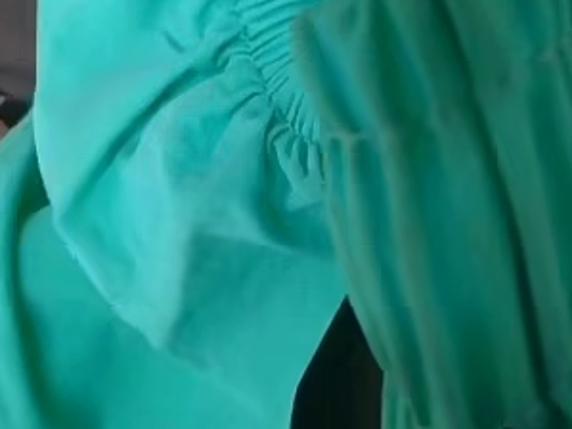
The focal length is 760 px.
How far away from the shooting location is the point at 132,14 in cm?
11.6

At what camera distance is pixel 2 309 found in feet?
0.61

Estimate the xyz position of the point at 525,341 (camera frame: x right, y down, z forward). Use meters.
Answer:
(0.020, 0.010, 0.061)

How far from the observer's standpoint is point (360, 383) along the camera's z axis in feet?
0.22

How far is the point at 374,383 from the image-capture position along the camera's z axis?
0.07 meters

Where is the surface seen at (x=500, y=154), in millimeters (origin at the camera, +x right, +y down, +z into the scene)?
(17, -5, 59)

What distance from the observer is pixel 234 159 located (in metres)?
0.11

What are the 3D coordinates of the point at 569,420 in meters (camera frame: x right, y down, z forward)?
(0.023, 0.017, 0.060)

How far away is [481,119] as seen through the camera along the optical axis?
0.06 m

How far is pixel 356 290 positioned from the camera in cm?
6.4

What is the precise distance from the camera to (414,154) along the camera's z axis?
0.06 m

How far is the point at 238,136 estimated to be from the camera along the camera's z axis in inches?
4.35
